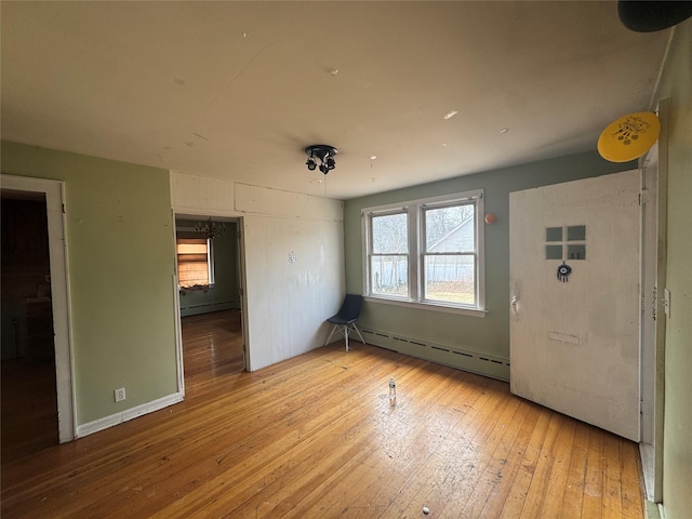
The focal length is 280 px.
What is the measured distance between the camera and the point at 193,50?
1207 mm

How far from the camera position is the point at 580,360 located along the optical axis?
2348 mm

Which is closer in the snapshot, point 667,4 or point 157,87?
point 667,4

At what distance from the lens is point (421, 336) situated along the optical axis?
3896 millimetres

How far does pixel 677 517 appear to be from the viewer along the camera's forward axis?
3.82ft

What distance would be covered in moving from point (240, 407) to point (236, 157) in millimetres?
2452

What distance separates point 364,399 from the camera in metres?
2.87

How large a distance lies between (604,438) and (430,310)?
1.97m

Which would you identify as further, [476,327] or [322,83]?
[476,327]

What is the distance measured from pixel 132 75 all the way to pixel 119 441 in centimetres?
275

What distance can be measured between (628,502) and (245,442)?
2.56 meters

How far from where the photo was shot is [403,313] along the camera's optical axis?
409 cm

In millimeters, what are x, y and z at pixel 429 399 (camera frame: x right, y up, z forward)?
(855, -1428, 2822)

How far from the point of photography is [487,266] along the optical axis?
10.7 ft

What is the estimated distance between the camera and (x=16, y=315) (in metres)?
4.19

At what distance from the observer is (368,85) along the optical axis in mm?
1503

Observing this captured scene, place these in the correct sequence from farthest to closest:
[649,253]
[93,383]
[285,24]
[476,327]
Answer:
[476,327] > [93,383] > [649,253] > [285,24]

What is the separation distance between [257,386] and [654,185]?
3978 mm

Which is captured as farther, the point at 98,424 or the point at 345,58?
the point at 98,424

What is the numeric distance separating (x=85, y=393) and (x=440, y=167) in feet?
13.1

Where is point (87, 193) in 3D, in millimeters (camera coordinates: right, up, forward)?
(-2290, 588, 2447)

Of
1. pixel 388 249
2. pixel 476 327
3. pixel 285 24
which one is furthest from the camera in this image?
pixel 388 249

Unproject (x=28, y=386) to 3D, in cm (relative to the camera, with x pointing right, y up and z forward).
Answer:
(-381, -153, 332)
